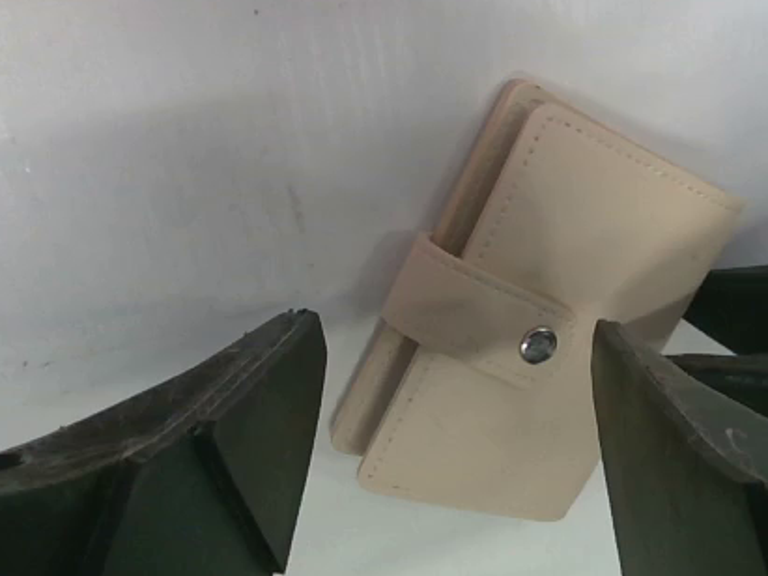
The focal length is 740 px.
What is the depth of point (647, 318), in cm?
19.6
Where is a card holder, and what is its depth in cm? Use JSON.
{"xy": [555, 251], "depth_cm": 17.7}
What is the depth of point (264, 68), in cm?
14.9
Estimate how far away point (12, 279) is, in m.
0.147
